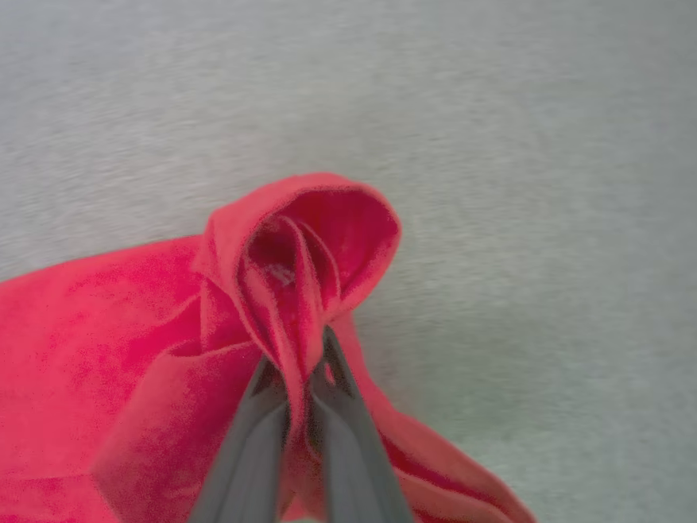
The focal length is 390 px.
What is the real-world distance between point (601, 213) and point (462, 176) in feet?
0.204

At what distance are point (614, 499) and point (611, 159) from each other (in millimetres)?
145

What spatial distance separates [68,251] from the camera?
0.175 metres

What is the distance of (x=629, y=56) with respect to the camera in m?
0.212

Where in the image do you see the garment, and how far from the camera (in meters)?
[26,377], 0.141 meters

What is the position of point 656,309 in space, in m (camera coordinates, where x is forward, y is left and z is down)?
(0.178, -0.128, 0.020)

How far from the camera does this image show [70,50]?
213 mm

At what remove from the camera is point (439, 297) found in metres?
0.177

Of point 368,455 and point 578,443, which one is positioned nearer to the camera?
point 368,455

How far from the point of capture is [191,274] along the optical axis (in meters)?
0.159

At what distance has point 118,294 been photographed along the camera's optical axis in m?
0.154

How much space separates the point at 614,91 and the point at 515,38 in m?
0.055

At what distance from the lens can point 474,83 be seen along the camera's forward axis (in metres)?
0.205

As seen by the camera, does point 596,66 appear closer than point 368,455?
No

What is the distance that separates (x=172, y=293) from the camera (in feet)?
0.513

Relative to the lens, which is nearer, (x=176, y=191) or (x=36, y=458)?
(x=36, y=458)

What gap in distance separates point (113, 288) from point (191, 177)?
0.065 metres

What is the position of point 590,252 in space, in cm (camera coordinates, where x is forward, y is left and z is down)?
(18.4, -10.5, -0.4)
